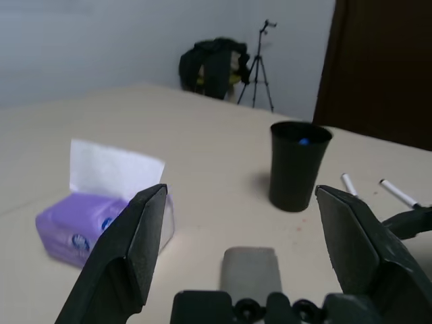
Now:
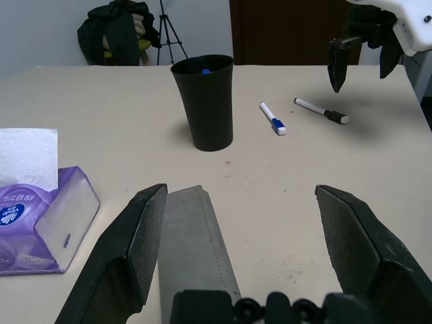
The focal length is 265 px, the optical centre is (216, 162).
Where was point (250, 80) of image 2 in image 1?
[334, 146]
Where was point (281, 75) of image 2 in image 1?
[368, 148]
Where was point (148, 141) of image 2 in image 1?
[226, 182]
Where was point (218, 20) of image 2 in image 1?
[309, 71]
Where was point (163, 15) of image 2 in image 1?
[257, 56]
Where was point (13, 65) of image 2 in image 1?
[124, 75]
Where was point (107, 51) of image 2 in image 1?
[200, 78]
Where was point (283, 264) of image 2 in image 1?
out of view
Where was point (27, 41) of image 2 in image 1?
[140, 58]
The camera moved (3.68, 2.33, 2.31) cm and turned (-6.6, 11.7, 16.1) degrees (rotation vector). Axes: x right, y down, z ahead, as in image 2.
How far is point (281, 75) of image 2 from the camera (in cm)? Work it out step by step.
Same point in image 1: (368, 148)
Lens distortion: small
Corrected for the turn = (368, 148) rotated by (6.6, -11.7, -16.1) degrees = (293, 88)
Disparity in y = 88 - 75 = 13 px
Pixels from centre = 88 - 162 = -74 px
Depth = (focal length * move down - pixels from centre * move ahead) / disparity = (265 * 2.33 - (-74) * 2.31) / 13 = (617.45 - (-170.94)) / 13 = 788.39 / 13 = 60.6 cm
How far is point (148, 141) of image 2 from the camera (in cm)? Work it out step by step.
Same point in image 1: (226, 182)
Lens distortion: small
Corrected for the turn = (226, 182) rotated by (6.6, -11.7, -16.1) degrees = (173, 156)
Disparity in x = 173 - 148 = 25 px
Pixels from centre = 173 - 216 = -43 px
Depth = (focal length * move right - pixels from centre * move ahead) / disparity = (265 * 3.68 - (-43) * 2.31) / 25 = (975.2 - (-99.33)) / 25 = 1074.53 / 25 = 43.0 cm
